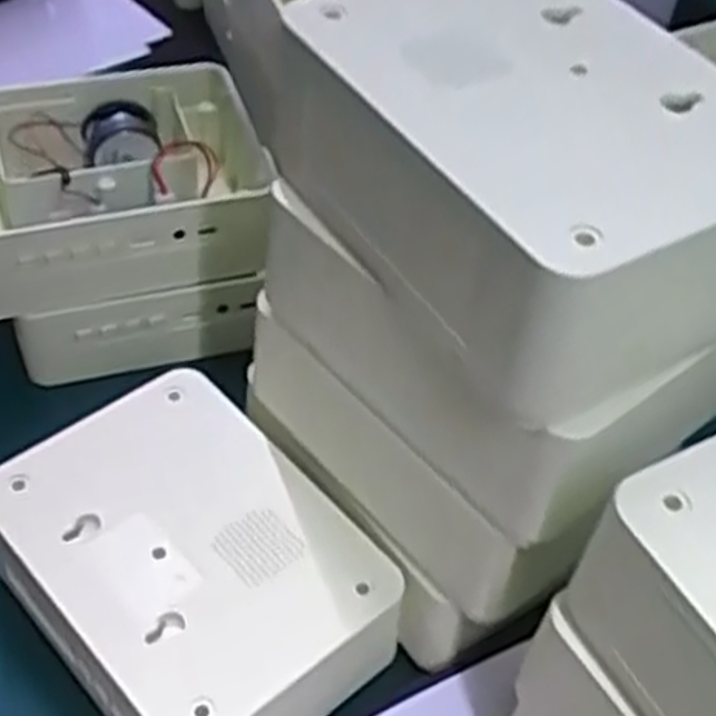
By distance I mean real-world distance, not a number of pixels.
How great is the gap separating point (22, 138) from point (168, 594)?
0.24m

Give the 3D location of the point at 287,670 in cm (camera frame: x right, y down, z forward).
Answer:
(-2.4, 10.5, 34.6)

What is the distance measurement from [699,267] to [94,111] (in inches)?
12.89

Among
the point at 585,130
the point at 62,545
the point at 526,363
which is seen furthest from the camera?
the point at 62,545

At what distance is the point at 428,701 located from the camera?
38.6cm

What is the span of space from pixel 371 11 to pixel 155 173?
18.5cm

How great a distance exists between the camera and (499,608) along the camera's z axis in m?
0.35

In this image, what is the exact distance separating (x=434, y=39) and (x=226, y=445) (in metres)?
0.18

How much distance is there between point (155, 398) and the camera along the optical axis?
16.60 inches

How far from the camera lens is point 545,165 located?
295 millimetres

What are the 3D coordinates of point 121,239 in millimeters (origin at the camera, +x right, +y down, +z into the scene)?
(-101, -50, 442)

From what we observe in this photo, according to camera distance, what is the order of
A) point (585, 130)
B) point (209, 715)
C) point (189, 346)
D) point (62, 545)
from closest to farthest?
point (585, 130)
point (209, 715)
point (62, 545)
point (189, 346)

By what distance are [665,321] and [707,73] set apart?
2.94 inches

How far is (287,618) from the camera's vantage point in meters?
0.36

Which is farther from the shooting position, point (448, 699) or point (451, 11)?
point (448, 699)

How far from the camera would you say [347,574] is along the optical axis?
37.4 centimetres

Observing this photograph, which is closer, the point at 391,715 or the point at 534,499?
the point at 534,499

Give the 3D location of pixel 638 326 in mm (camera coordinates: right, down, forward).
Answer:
(72, -8, 268)

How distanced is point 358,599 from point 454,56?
188 millimetres

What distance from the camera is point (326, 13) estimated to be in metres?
0.31

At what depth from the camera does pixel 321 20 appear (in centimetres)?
30.9

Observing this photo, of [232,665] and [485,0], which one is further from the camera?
[232,665]

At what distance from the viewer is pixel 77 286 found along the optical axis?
453mm
